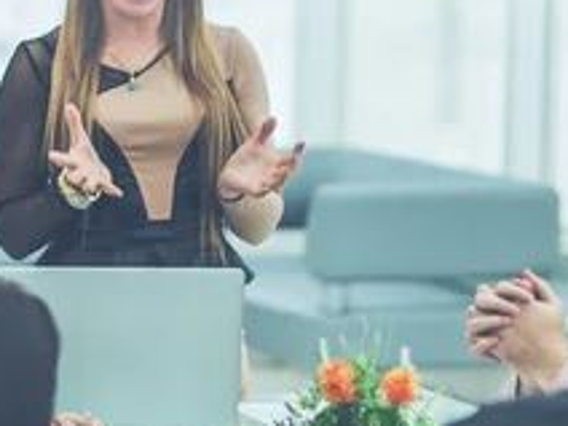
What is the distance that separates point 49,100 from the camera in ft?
12.8

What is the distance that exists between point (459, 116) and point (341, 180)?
0.62 m

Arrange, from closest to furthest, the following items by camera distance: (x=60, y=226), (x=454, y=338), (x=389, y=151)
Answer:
(x=60, y=226) → (x=454, y=338) → (x=389, y=151)

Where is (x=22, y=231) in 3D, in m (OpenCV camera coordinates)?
(-0.41, 0.03, 3.83)

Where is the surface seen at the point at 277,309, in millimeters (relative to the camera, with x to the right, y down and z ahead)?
(-21, 301, 7609)

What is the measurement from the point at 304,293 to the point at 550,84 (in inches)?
46.4

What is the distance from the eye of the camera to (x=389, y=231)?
7.41 metres

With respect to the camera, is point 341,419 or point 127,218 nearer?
point 341,419

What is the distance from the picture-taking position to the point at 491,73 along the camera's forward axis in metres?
8.70

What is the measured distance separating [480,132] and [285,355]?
1.61 metres

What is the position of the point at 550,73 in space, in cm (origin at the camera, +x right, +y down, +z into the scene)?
(90, -47, 829)

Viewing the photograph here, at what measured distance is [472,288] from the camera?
7764mm

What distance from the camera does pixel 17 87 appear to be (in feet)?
12.8

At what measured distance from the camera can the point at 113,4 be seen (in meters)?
3.93

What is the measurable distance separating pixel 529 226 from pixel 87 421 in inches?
174

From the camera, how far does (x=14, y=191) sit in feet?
12.6

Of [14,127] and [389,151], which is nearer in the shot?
[14,127]

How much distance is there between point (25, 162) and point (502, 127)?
194 inches

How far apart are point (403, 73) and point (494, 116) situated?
30.1 inches

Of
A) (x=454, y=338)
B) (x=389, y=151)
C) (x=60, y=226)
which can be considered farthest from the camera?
(x=389, y=151)

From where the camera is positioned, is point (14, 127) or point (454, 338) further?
point (454, 338)

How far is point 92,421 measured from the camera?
323 cm

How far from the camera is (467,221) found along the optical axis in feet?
24.5
